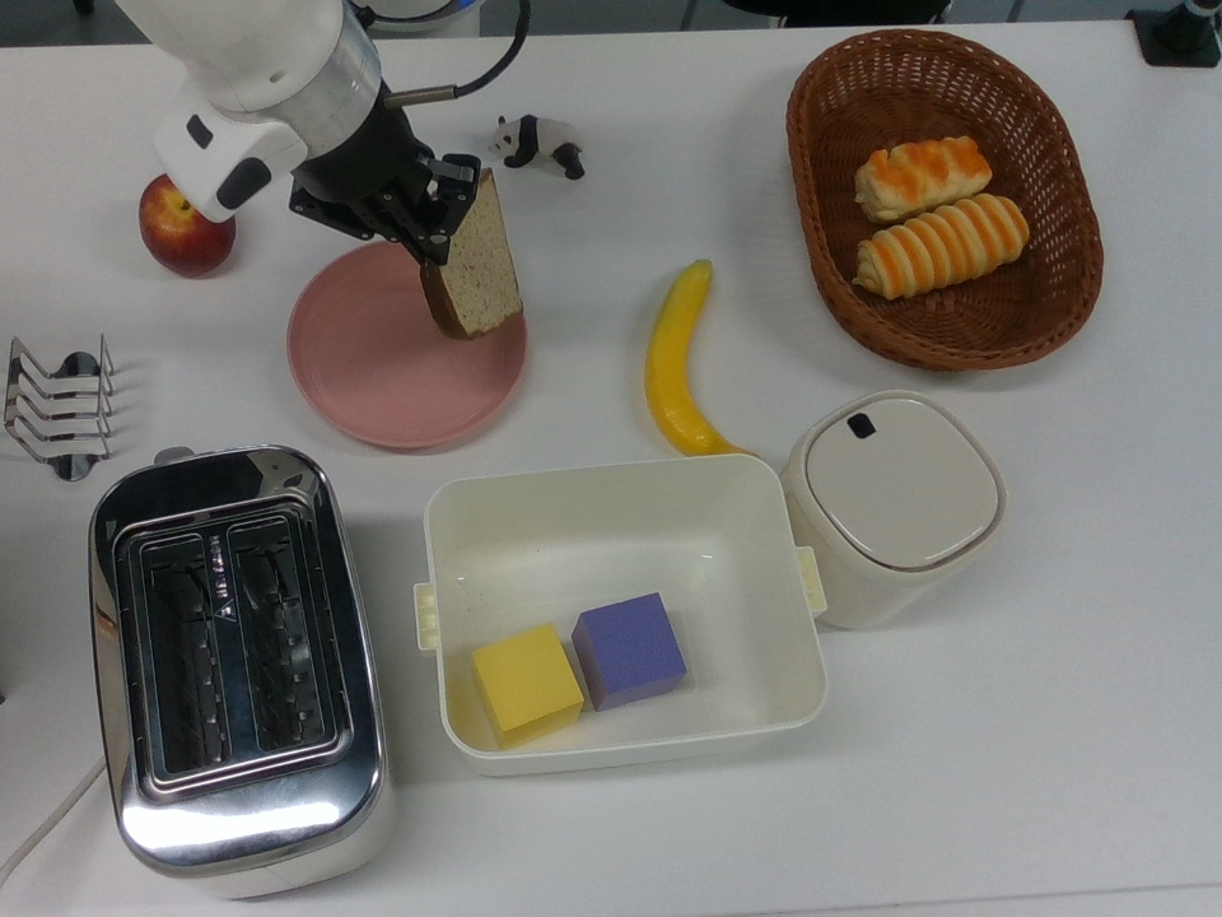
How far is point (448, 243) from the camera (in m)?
0.770
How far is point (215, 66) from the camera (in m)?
0.542
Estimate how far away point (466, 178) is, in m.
0.685
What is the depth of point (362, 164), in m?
0.635
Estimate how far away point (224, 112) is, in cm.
58.2
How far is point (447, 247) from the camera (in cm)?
77.0
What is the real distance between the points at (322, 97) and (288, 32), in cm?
4.2
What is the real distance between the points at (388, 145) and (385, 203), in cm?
5.7
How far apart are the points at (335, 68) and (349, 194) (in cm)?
9.5
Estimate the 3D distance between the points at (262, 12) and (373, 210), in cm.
20.5
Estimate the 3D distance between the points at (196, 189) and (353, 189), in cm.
9.3
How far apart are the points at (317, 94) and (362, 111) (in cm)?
3.5
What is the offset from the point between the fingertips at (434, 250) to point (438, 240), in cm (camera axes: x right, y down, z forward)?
0.4, -0.1, -3.1
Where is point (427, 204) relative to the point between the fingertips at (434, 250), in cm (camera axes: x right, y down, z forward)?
-0.3, -2.1, -4.9
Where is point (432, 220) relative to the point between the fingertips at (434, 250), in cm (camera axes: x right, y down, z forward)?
0.1, -0.9, -5.6
